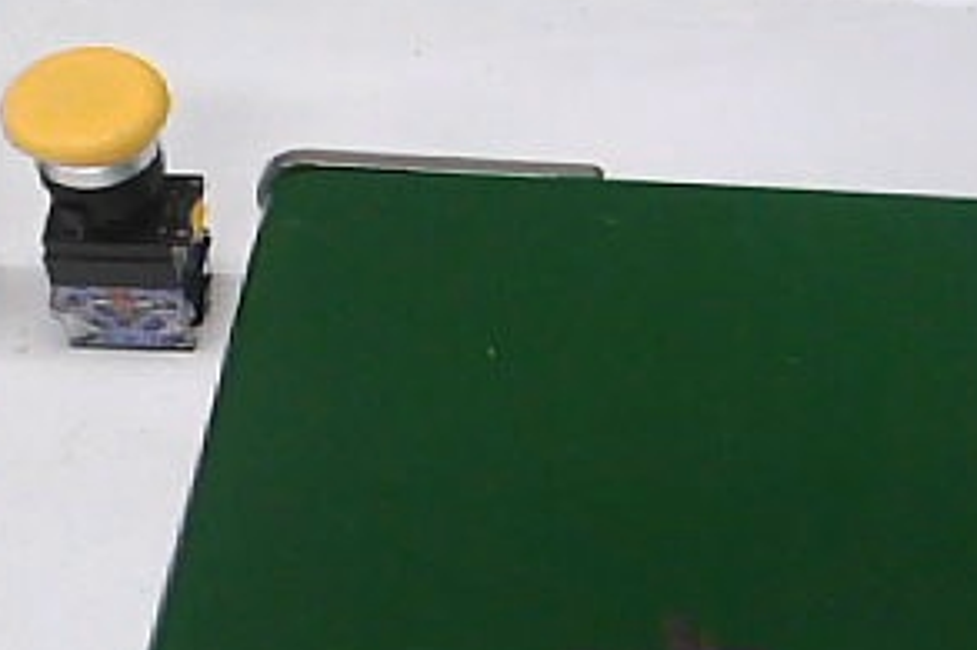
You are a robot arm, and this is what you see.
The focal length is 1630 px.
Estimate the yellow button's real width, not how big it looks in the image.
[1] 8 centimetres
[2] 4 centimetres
2

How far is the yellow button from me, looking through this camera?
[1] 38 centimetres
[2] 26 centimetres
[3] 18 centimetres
1

